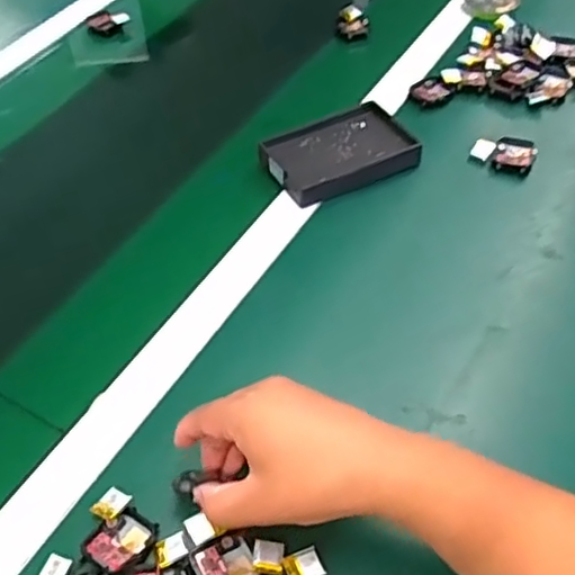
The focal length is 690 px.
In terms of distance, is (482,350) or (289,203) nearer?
(482,350)

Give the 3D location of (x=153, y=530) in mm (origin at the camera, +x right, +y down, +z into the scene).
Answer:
(-88, 160, 440)

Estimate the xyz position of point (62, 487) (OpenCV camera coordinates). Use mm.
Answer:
(-159, 142, 471)

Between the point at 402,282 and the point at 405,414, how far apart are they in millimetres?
145

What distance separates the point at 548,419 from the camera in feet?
1.71

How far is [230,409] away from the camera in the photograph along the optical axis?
0.41 meters

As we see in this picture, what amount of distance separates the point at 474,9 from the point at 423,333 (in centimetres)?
53.4

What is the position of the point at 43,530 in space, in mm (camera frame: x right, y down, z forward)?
(-164, 163, 445)

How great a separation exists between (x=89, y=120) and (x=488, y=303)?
49.0 centimetres

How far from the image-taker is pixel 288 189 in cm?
67.9

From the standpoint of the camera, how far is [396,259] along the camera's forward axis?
645 mm

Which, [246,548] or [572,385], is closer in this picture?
[246,548]

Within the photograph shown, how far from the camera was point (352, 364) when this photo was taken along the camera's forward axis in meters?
0.57

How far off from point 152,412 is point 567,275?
0.37 metres

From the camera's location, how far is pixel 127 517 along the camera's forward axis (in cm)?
44.8

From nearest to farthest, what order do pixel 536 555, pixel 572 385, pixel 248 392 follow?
pixel 536 555 < pixel 248 392 < pixel 572 385

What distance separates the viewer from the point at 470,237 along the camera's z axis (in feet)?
2.16

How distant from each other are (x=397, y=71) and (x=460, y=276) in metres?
0.30

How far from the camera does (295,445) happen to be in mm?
390

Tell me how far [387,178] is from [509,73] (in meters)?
0.21

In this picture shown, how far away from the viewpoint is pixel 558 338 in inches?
22.49

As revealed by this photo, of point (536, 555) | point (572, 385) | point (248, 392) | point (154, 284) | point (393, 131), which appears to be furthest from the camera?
point (393, 131)
